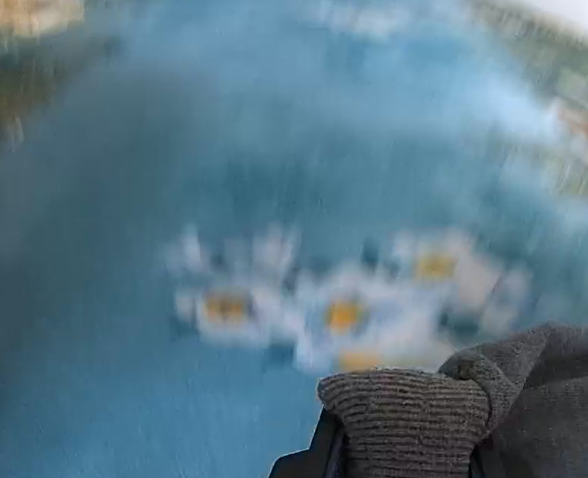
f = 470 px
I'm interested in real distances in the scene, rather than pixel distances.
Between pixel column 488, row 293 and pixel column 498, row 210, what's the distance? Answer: roughly 9.4 centimeters
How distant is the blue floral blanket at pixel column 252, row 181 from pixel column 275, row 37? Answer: roughly 29.1 centimeters
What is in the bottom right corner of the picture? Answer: It is a dark grey, ribbed piece of fabric.
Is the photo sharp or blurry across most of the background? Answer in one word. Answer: Blurry
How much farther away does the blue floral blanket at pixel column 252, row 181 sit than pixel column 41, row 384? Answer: roughly 12.6 centimeters
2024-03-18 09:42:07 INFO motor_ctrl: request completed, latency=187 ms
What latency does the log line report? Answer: The log line reports a latency of 187 ms.
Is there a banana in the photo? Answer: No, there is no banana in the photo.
